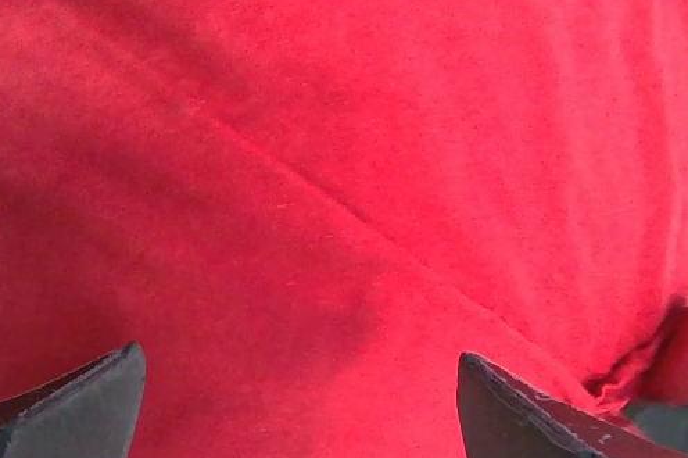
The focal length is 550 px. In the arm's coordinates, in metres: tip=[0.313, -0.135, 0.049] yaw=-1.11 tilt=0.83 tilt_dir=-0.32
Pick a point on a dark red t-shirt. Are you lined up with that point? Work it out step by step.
Dark red t-shirt: pixel (322, 239)
Where the gripper would land if it went straight down: (235, 322)
Gap right in the picture ~ 0.033 m
Gap up in the picture ~ 0.024 m
Picture right, in the arm's axes = (cos(yaw), sin(yaw)) = (cos(-1.11), sin(-1.11)) = (0.445, -0.896)
Picture up, in the arm's axes = (-sin(yaw), cos(yaw)) = (0.896, 0.445)
Move = gap right * picture right + gap up * picture up = 0.033 * (0.445, -0.896) + 0.024 * (0.896, 0.445) = (0.036, -0.019) m
New position = tip + move = (0.313, -0.135) + (0.036, -0.019) = (0.349, -0.154) m
Length of the move = sqrt(0.036**2 + (-0.019)**2) = 0.041 m
Lined up (within 0.02 m)? 0.041 >= 0.02, so no
